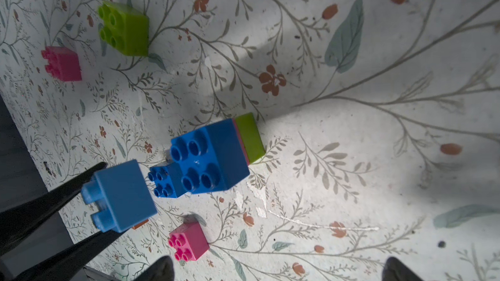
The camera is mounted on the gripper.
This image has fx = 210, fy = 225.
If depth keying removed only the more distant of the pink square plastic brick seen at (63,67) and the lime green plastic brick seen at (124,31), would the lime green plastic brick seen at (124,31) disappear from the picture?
No
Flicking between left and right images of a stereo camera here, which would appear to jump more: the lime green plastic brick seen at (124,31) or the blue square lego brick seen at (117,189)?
The blue square lego brick
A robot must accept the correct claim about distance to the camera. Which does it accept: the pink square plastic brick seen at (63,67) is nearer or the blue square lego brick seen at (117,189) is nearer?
The blue square lego brick is nearer
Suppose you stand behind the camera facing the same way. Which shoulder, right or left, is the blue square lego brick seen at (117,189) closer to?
Left
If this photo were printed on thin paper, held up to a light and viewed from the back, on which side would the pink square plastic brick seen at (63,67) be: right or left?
Right
